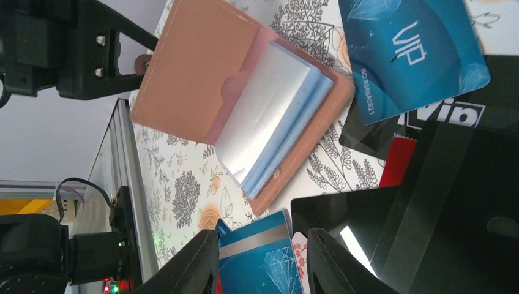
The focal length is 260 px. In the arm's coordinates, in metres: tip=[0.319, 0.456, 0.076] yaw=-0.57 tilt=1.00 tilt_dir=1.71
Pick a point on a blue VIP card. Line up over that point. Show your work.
Blue VIP card: at (410, 54)
Spot straight below the gripper: (352, 234)
Error right in the picture ≈ 0.041 m
Error up in the picture ≈ 0.084 m
Picture right, in the arm's axes = (cos(yaw), sin(yaw)) = (cos(-0.57), sin(-0.57)) = (0.842, -0.540)
Picture up, in the arm's axes = (-sin(yaw), cos(yaw)) = (0.540, 0.842)
Move = error right * picture right + error up * picture up = 0.041 * (0.842, -0.540) + 0.084 * (0.540, 0.842) = (0.080, 0.049) m
Target = tip + move = (0.319, 0.456) + (0.080, 0.049) = (0.399, 0.505) m
Distance to move = sqrt(0.080^2 + 0.049^2) = 0.094 m
Lined up before moving (within 0.02 m)? 0.094 >= 0.02, so no
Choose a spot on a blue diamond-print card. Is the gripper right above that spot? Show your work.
Blue diamond-print card: at (263, 263)
Spot straight below the gripper: (352, 234)
Error right in the picture ≈ -0.068 m
Error up in the picture ≈ -0.022 m
Picture right, in the arm's axes = (cos(yaw), sin(yaw)) = (cos(-0.57), sin(-0.57)) = (0.842, -0.540)
Picture up, in the arm's axes = (-sin(yaw), cos(yaw)) = (0.540, 0.842)
Move = error right * picture right + error up * picture up = -0.068 * (0.842, -0.540) + (-0.022) * (0.540, 0.842) = (-0.069, 0.018) m
Target = tip + move = (0.319, 0.456) + (-0.069, 0.018) = (0.250, 0.474) m
Distance to move = sqrt((-0.069)^2 + 0.018^2) = 0.071 m
Lined up (within 0.02 m)? 0.071 >= 0.02, so no
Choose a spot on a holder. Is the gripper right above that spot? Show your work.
Holder: at (190, 74)
Spot straight below the gripper: (352, 234)
Error right in the picture ≈ -0.072 m
Error up in the picture ≈ 0.100 m
Picture right, in the arm's axes = (cos(yaw), sin(yaw)) = (cos(-0.57), sin(-0.57)) = (0.842, -0.540)
Picture up, in the arm's axes = (-sin(yaw), cos(yaw)) = (0.540, 0.842)
Move = error right * picture right + error up * picture up = -0.072 * (0.842, -0.540) + 0.100 * (0.540, 0.842) = (-0.007, 0.123) m
Target = tip + move = (0.319, 0.456) + (-0.007, 0.123) = (0.312, 0.579) m
Distance to move = sqrt((-0.007)^2 + 0.123^2) = 0.123 m
Lined up (within 0.02 m)? 0.123 >= 0.02, so no
